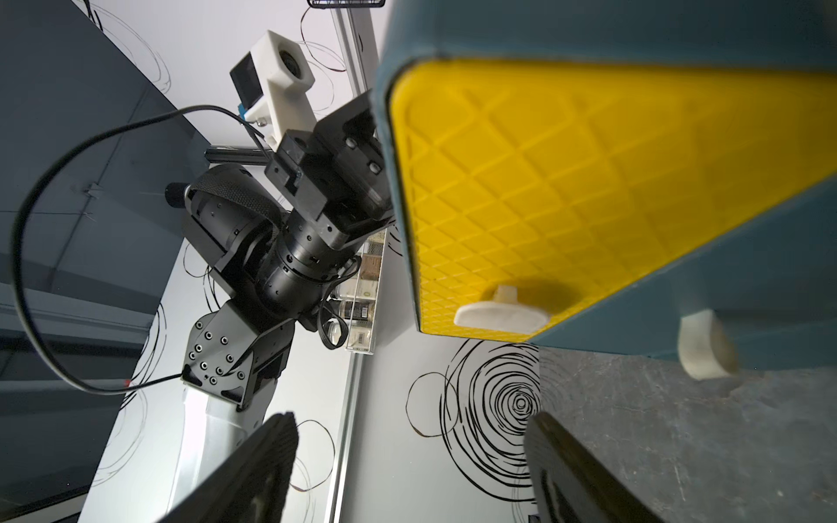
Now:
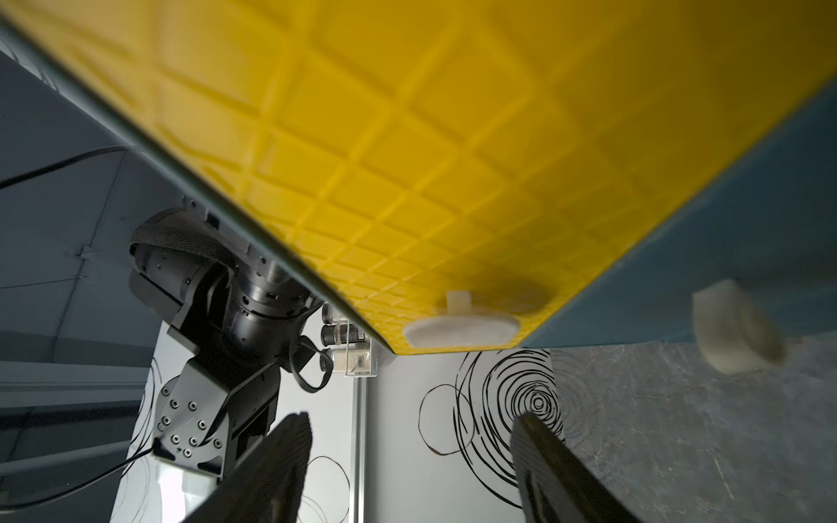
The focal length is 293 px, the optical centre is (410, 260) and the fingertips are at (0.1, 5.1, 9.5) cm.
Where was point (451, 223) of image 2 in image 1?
[534, 241]
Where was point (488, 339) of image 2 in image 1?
[520, 327]
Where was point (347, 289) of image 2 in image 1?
[425, 270]
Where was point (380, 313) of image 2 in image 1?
[434, 293]
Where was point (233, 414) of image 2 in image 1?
[257, 353]
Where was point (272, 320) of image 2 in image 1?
[307, 280]
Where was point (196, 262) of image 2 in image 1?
[246, 217]
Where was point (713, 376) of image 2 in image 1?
[686, 396]
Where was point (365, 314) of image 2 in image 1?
[423, 293]
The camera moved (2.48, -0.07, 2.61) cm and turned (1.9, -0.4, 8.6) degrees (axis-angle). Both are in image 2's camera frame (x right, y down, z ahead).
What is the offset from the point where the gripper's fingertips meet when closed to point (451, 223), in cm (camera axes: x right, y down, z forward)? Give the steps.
In image 1: (534, 241)
Lens distortion: small
Corrected for the turn = (534, 241) rotated by (-1.9, 0.4, -8.6) degrees = (533, 232)
Disparity in x = 533 - 451 = 82 px
Pixels from centre = 533 - 410 = 123 px
Depth = (focal length * move right - pixels from centre * move ahead) / disparity = (293 * 2.48 - 123 * 2.61) / 82 = (726.64 - 321.03) / 82 = 405.61 / 82 = 4.9 cm
Right of the camera = (x - centre x) * depth / focal length = (451 - 410) * 4.9 / 293 = 0.7 cm
Down from the camera = (y - centre y) * depth / focal length = (223 - 260) * 4.9 / 293 = -0.6 cm
Offset = (right, down, depth) - fingertips = (0.7, -0.6, 4.9) - (0.1, 5.1, 9.5) = (0.6, -5.7, -4.6) cm
Between the fingers? no
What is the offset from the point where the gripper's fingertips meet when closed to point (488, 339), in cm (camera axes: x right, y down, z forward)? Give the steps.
In image 1: (520, 327)
Lens distortion: small
Corrected for the turn = (520, 327) rotated by (-1.9, 0.4, -8.6) degrees = (533, 320)
Disparity in x = 533 - 488 = 45 px
Pixels from centre = 533 - 410 = 123 px
Depth = (focal length * move right - pixels from centre * move ahead) / disparity = (293 * 2.48 - 123 * 2.61) / 45 = (726.64 - 321.03) / 45 = 405.61 / 45 = 9.0 cm
Right of the camera = (x - centre x) * depth / focal length = (488 - 410) * 9.0 / 293 = 2.4 cm
Down from the camera = (y - centre y) * depth / focal length = (339 - 260) * 9.0 / 293 = 2.4 cm
Offset = (right, down, depth) - fingertips = (2.4, 2.4, 9.0) - (0.1, 5.1, 9.5) = (2.3, -2.7, -0.5) cm
Between the fingers? no
